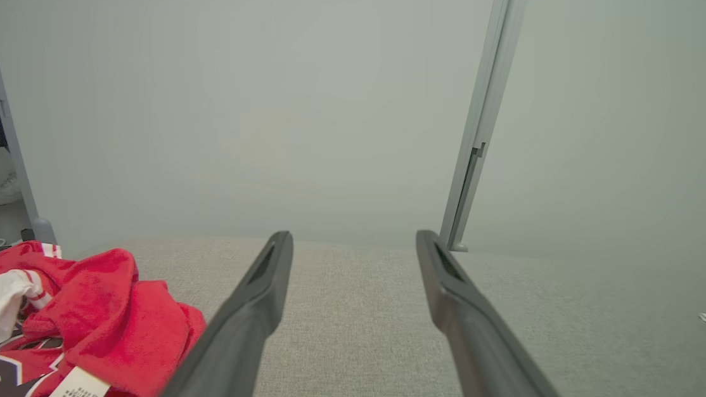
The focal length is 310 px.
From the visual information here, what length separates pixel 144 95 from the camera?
0.601 meters

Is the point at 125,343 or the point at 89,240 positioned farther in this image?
the point at 89,240

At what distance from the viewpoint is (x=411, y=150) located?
26.74 inches

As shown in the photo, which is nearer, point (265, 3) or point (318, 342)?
point (318, 342)

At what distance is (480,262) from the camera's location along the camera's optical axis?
0.443m

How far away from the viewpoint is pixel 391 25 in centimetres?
58.9

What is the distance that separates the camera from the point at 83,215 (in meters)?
0.678

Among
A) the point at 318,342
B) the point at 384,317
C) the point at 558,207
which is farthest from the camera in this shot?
the point at 558,207

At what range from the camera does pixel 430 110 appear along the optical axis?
65.2 cm

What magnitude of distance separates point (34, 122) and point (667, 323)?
106.9 centimetres

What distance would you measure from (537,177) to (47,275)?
843mm

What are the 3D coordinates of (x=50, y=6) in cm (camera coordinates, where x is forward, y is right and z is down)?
(53.2, -53.7, -34.1)

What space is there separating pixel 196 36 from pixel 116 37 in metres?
0.142

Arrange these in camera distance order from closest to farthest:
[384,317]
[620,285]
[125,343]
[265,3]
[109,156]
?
[125,343], [384,317], [620,285], [265,3], [109,156]

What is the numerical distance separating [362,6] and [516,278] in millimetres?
530

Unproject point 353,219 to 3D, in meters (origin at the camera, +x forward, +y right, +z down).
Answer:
(0.727, 0.003, 0.049)

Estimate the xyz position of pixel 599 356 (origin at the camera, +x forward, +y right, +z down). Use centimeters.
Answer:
(28.1, 23.2, 14.8)

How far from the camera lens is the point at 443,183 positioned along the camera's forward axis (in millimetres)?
713

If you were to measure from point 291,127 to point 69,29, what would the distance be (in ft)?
1.408

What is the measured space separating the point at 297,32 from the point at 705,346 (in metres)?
0.728

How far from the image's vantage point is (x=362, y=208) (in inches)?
28.33

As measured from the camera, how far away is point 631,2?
58.7 centimetres

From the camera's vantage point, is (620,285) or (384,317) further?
(620,285)
